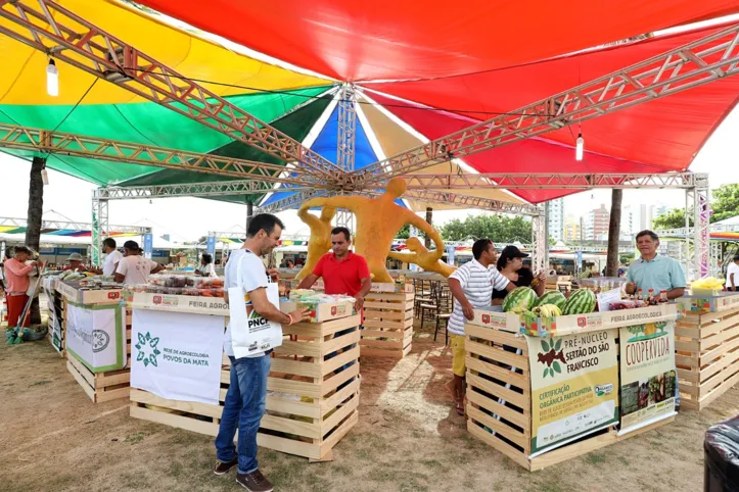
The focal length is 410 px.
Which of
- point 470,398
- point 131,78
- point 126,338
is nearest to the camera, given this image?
point 470,398

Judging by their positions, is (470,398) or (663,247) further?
(663,247)

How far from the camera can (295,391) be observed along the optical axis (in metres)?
3.02

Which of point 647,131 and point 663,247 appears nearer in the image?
point 647,131

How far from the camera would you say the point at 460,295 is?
11.8 feet

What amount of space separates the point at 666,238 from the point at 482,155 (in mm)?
11142

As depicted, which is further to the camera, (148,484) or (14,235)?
(14,235)

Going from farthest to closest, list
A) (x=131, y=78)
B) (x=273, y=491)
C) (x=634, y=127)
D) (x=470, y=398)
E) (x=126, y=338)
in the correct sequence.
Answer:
(x=634, y=127) → (x=131, y=78) → (x=126, y=338) → (x=470, y=398) → (x=273, y=491)

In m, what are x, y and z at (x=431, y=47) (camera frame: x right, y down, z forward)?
(0.85, -2.72, 5.61)

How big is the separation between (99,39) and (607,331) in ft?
27.6

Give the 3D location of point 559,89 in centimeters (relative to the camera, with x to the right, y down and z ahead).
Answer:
(342, -282, 738)

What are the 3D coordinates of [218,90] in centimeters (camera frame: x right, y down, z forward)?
(-332, -342, 901)

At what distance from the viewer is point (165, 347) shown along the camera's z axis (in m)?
3.53

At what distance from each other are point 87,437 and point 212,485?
4.81 feet

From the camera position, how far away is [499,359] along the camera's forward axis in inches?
125

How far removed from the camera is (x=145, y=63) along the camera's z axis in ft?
22.4

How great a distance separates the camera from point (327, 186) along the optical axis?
11820 mm

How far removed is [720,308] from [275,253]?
2571 centimetres

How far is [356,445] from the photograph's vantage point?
10.9 feet

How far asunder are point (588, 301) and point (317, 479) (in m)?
2.46

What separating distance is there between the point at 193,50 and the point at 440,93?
4.69 meters

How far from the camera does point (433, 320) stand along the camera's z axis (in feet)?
32.3

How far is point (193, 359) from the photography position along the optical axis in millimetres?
3410
